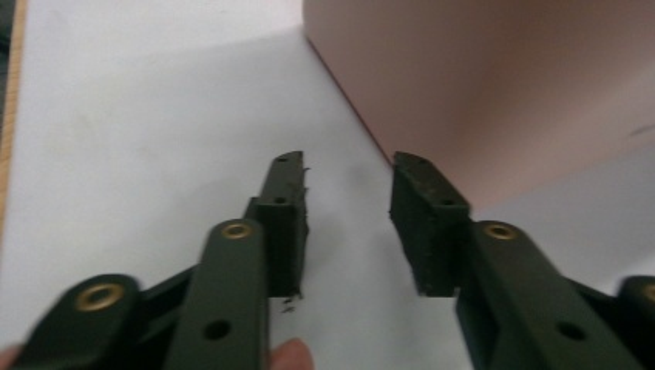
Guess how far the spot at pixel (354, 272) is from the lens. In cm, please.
About 12.1 cm.
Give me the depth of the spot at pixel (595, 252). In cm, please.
Maybe 14.1 cm.
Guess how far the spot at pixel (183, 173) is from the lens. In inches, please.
Looks like 5.2 in.
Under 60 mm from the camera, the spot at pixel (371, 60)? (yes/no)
no
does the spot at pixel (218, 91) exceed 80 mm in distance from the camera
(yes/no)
yes
